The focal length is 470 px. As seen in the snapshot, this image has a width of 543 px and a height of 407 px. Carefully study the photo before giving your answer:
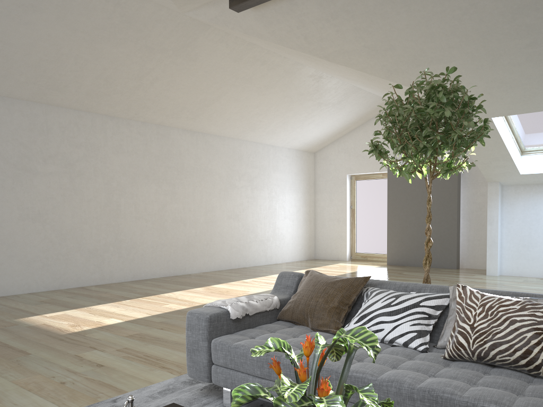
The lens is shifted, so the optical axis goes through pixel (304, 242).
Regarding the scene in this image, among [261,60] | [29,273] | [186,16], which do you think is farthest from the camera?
[261,60]

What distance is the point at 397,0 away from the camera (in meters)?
5.02

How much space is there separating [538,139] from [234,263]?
6202 millimetres

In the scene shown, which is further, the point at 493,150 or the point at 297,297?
the point at 493,150

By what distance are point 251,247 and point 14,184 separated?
4911 millimetres

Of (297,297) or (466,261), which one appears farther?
(466,261)

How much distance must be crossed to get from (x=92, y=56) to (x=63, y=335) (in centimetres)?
391

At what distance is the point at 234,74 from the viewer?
767 centimetres

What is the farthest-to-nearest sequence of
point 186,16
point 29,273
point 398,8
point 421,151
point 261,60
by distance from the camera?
point 261,60 > point 29,273 > point 186,16 > point 398,8 > point 421,151

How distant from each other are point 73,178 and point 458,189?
23.7ft

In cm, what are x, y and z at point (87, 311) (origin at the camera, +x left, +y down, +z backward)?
(251, 80, -547)

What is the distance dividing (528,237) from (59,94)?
7.99 meters

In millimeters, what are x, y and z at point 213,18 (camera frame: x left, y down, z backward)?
(1149, -2838, -5967)

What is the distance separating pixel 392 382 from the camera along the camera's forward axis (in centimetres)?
192

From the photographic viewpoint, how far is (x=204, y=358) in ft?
8.64

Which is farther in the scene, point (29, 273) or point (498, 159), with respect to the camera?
point (498, 159)

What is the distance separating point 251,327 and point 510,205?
280 inches

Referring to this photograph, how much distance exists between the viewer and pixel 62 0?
17.2ft

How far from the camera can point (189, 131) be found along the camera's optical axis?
356 inches

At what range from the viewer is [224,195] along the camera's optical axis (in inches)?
385

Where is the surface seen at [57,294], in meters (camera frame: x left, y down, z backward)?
(3.50, 0.74, -6.67)

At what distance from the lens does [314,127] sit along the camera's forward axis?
10.7m

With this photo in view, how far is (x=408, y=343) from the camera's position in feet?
7.75
